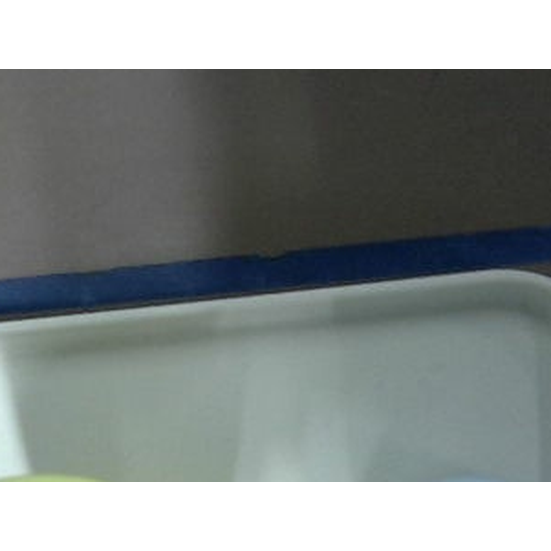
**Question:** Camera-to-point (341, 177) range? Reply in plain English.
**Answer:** The depth is 0.233 meters.

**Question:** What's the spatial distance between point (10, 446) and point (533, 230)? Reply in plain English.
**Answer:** 0.155 meters or so.

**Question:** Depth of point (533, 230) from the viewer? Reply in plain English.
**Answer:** 0.237 meters.

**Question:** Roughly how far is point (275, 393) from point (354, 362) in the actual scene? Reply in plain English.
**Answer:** Around 0.023 meters, point to point.

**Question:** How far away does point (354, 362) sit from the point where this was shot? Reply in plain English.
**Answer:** 0.234 meters.

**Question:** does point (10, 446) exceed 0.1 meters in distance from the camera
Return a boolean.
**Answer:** True

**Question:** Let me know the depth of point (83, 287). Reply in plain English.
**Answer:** Estimated at 0.231 meters.

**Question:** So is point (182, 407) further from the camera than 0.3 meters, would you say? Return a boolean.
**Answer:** False

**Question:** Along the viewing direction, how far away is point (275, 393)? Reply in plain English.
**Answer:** It's 0.233 meters away.

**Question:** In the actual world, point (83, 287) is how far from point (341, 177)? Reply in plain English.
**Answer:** ~0.076 meters

